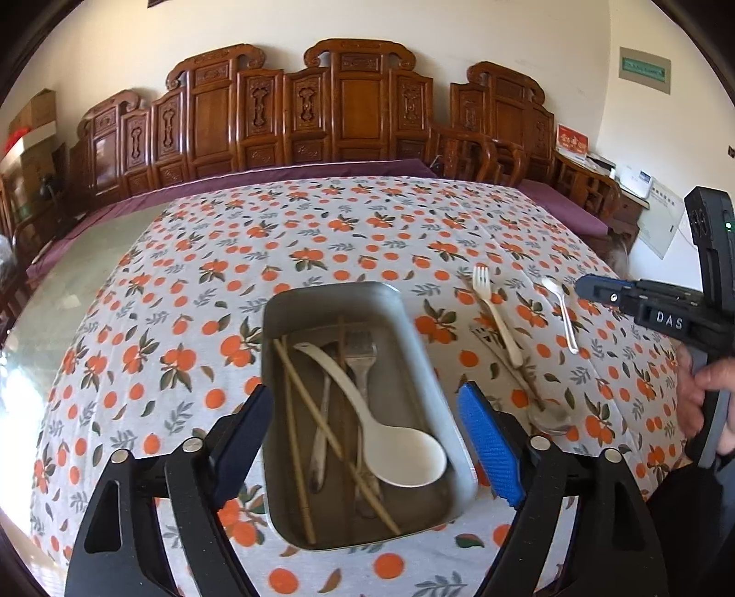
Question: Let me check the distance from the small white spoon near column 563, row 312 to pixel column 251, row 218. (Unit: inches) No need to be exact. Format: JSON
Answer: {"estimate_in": 21}

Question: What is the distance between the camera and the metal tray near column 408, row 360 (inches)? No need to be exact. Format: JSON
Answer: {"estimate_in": 10}

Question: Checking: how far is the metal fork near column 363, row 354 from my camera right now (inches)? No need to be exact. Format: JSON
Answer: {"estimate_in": 10}

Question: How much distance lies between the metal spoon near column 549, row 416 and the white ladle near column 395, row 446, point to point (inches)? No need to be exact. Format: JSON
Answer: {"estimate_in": 6}

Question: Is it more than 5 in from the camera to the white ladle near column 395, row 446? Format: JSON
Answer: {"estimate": true}

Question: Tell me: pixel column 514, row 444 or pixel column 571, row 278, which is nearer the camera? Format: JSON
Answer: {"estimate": "pixel column 514, row 444"}

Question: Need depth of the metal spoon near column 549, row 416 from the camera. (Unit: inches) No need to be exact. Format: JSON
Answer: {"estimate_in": 9}

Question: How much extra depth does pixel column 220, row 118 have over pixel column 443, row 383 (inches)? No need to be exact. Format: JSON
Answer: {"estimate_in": 28}

